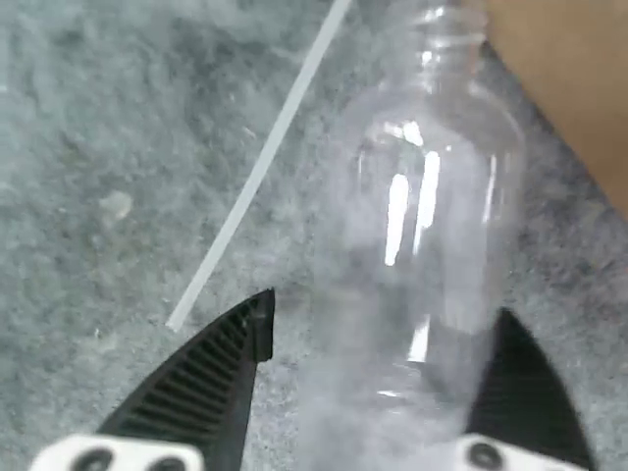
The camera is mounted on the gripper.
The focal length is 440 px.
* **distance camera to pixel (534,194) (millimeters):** 119
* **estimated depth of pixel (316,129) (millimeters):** 114
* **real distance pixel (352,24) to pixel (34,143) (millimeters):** 86
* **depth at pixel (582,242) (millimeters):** 123
